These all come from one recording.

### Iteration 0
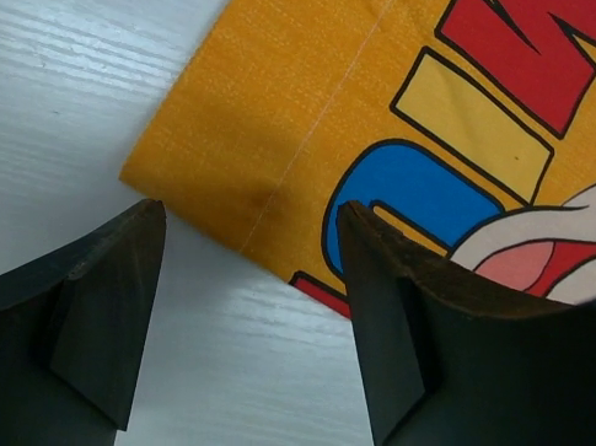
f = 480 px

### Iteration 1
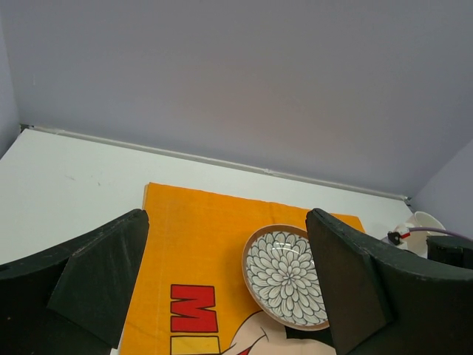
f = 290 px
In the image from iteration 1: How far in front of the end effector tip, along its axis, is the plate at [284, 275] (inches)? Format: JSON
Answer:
{"result_in": 5.0}
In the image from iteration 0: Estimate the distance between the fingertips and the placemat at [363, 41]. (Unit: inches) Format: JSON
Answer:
{"result_in": 3.0}
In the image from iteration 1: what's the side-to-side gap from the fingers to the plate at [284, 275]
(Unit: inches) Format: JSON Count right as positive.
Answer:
{"right_in": 3.8}
